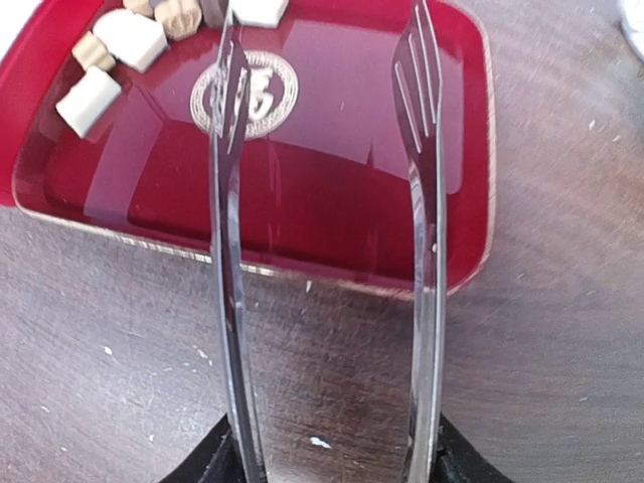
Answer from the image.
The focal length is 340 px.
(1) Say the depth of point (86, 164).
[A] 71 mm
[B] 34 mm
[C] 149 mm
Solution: [C]
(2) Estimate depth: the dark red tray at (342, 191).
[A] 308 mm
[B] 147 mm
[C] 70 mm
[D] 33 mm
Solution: [B]
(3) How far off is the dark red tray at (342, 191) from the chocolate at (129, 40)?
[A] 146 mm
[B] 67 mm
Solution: [A]
